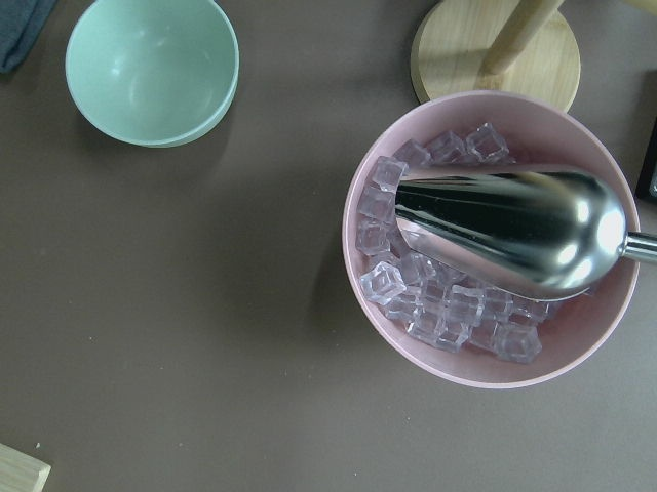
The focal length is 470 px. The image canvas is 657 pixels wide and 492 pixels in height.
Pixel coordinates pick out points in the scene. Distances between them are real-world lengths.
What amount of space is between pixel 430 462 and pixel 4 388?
0.36m

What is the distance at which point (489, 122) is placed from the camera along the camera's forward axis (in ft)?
1.17

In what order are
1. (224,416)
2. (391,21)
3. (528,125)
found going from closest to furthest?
1. (528,125)
2. (224,416)
3. (391,21)

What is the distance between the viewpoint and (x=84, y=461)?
0.39m

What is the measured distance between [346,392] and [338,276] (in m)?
0.10

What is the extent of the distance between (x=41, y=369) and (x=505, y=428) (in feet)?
1.29

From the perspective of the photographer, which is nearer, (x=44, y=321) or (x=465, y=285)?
(x=465, y=285)

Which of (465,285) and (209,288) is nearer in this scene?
(465,285)

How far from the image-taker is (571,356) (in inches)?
12.41

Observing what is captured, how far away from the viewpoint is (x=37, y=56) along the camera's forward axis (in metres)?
0.43

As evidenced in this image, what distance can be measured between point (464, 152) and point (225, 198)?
204 mm

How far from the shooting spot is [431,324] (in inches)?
13.95

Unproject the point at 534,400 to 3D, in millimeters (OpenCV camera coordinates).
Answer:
(173, 132, 401)

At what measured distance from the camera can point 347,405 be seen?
0.40 metres

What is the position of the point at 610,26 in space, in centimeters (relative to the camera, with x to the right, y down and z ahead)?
(25.9, -20.2, 43.7)

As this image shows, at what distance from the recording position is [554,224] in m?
0.30

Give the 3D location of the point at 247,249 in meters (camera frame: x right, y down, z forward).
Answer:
(-0.071, 0.004, 0.412)

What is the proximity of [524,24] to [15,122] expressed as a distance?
43.2cm

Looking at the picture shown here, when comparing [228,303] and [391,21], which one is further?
[391,21]

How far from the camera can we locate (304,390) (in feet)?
1.31

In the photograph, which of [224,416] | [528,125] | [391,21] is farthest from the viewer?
[391,21]

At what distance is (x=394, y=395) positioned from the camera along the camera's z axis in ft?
1.31

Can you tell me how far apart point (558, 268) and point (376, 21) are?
0.912 ft
